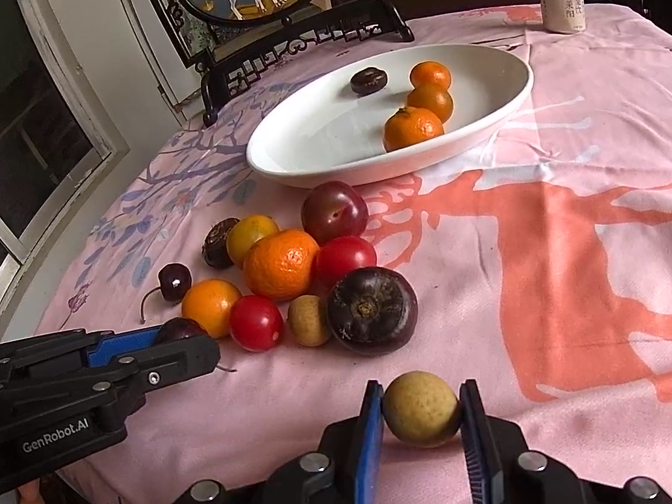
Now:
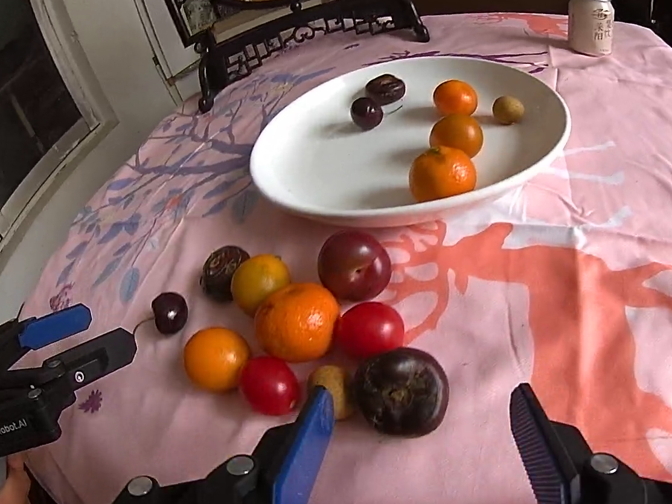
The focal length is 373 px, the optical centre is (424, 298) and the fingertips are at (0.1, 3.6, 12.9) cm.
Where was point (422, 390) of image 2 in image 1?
[388, 301]
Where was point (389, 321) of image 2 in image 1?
[362, 250]
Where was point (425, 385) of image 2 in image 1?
[391, 297]
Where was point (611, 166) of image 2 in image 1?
[579, 115]
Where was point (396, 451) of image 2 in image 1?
[369, 370]
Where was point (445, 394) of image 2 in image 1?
[413, 308]
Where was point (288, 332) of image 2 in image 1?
[269, 264]
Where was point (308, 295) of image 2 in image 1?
[289, 234]
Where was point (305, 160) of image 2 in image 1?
[292, 138]
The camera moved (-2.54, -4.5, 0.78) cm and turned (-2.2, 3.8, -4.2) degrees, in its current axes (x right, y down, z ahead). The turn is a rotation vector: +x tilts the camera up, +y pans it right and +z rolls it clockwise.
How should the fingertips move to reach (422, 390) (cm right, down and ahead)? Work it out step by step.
Match in image 1: (388, 301)
Lens distortion: small
Corrected for the turn = (388, 301) rotated by (2.2, -3.8, 4.2) degrees = (363, 283)
Parallax in y = 283 - 390 = -107 px
Pixels from centre = 283 - 298 = -15 px
Depth = (focal length * move down - pixels from centre * move ahead) / parallax = (373 * (-4.5) - (-15) * 0.78) / (-107) = (-1678.5 - (-11.7)) / (-107) = -1666.8 / (-107) = 15.6 cm
Right of the camera = (x - centre x) * depth / focal length = (422 - 424) * 15.6 / 373 = -0.1 cm
Down from the camera = (y - centre y) * depth / focal length = (390 - 298) * 15.6 / 373 = 3.8 cm
Offset = (right, down, depth) - fingertips = (-0.1, 3.8, 15.6) - (0.1, 3.6, 12.9) = (-0.2, 0.2, 2.7) cm
Between the fingers? no
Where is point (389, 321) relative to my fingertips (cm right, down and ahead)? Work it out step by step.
Match in image 1: (362, 250)
Lens distortion: small
Corrected for the turn = (362, 250) rotated by (2.2, -3.8, 4.2) degrees = (340, 229)
Parallax in y = 229 - 321 = -92 px
Pixels from centre = 229 - 298 = -69 px
Depth = (focal length * move down - pixels from centre * move ahead) / parallax = (373 * (-4.5) - (-69) * 0.78) / (-92) = (-1678.5 - (-53.82)) / (-92) = -1624.68 / (-92) = 17.7 cm
Right of the camera = (x - centre x) * depth / focal length = (389 - 424) * 17.7 / 373 = -1.7 cm
Down from the camera = (y - centre y) * depth / focal length = (321 - 298) * 17.7 / 373 = 1.1 cm
Offset = (right, down, depth) - fingertips = (-1.7, 1.1, 17.7) - (0.1, 3.6, 12.9) = (-1.8, -2.5, 4.8) cm
Between the fingers? no
